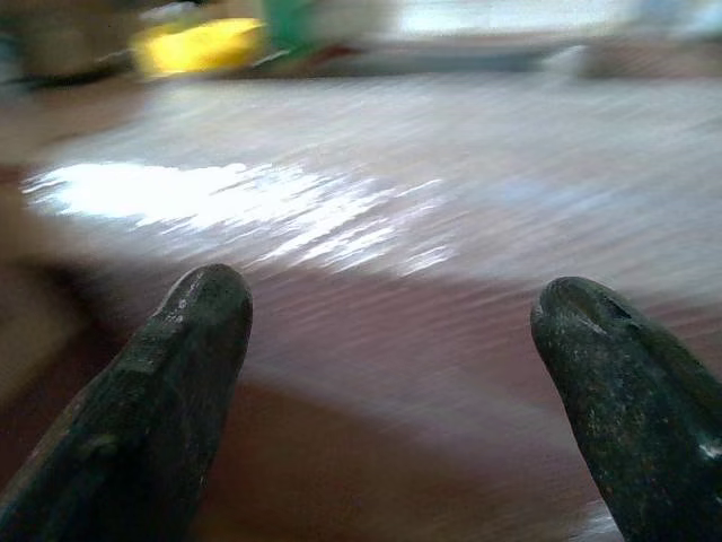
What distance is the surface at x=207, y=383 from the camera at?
7.5 centimetres

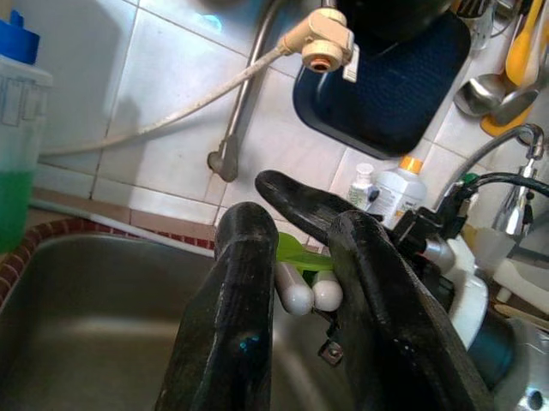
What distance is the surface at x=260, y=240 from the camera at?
8.3 centimetres

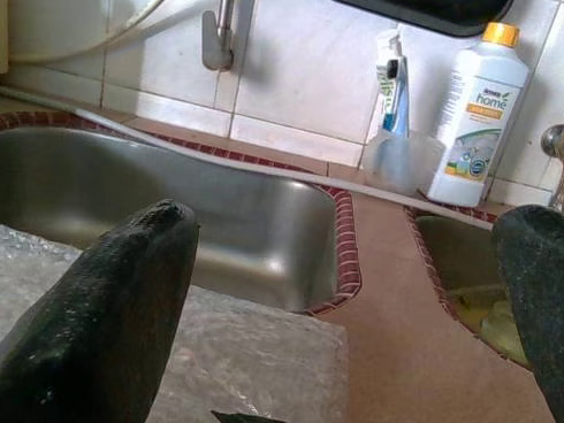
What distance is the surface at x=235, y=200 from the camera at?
60.8 centimetres

